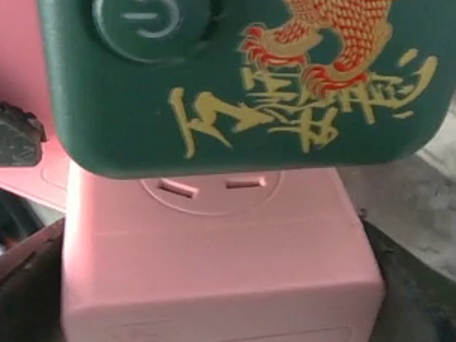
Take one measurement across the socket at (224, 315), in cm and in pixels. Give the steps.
Real size ~ 5.7 cm
Edges: (62, 312), (374, 319)
Size in the image = sqrt((374 - 62)**2 + (319 - 312)**2) = 312 px
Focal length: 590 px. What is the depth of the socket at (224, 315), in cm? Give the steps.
Depth = focal length * real size / size in the image = 590 * 5.7 / 312 = 10.8 cm
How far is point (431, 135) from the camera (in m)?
0.084
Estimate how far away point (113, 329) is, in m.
0.101
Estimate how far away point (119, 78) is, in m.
0.070
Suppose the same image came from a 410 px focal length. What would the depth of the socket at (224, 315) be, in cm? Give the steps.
Depth = focal length * real size / size in the image = 410 * 5.7 / 312 = 7.5 cm
